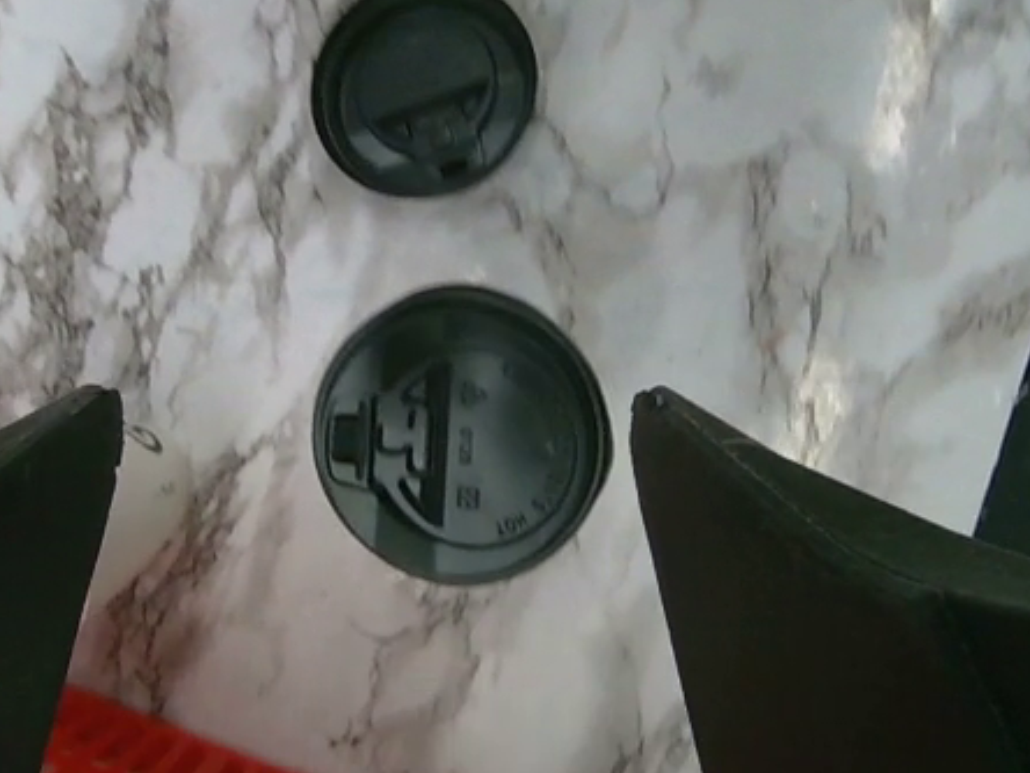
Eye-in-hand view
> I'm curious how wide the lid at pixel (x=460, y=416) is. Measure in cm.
8.5 centimetres.
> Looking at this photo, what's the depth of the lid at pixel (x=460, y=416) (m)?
0.264 metres.
